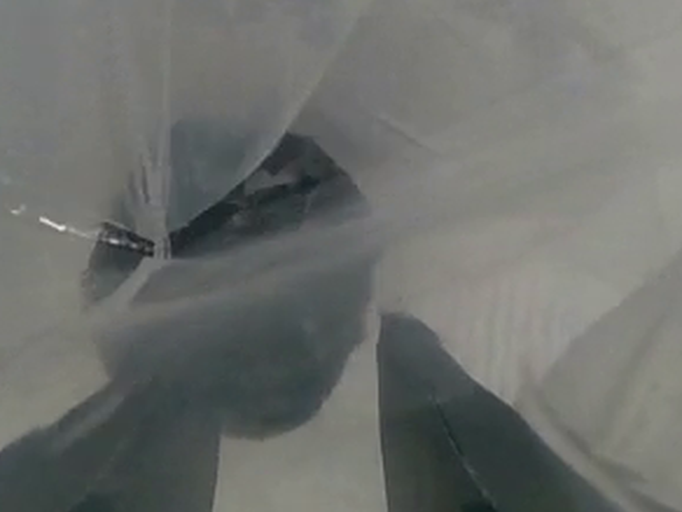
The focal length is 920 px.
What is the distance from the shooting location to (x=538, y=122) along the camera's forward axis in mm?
206

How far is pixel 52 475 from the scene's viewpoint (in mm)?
82

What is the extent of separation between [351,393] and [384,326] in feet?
0.057

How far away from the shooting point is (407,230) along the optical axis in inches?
8.16

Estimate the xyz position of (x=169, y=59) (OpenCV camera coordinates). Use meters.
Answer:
(-0.038, -0.043, 0.200)

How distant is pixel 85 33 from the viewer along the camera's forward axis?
198 millimetres

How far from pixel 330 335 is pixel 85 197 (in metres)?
0.063

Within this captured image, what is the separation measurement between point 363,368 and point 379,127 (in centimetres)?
5.5

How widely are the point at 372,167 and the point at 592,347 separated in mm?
67

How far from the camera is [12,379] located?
0.671 feet

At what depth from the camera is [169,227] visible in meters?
0.201

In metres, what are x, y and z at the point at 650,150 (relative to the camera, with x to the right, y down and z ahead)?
(0.071, -0.024, 0.211)

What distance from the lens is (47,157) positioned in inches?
7.93

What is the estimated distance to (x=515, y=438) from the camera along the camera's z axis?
9.4cm

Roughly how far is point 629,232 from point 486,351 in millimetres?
44

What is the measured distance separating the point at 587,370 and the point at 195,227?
97mm

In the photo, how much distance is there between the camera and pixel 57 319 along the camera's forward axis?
204 mm

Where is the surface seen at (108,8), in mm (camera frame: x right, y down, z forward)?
(-51, -55, 197)
